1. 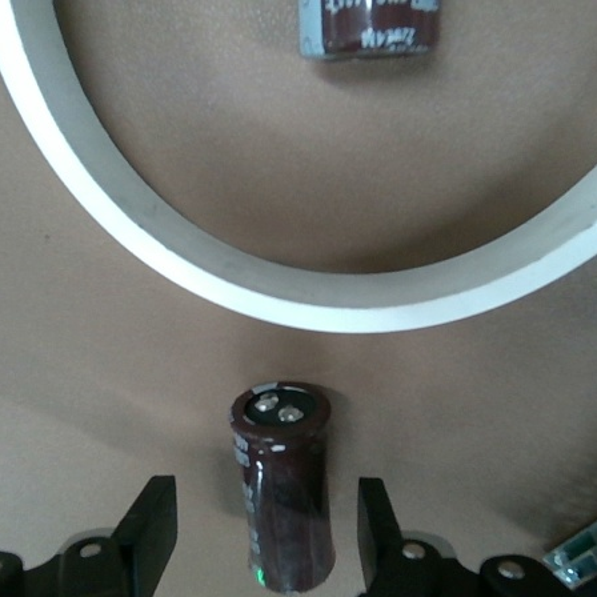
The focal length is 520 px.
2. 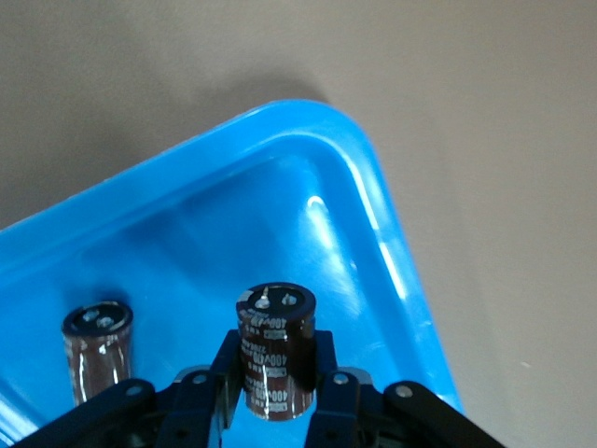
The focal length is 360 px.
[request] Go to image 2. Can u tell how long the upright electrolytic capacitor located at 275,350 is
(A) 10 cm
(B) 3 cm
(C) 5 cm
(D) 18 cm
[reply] C
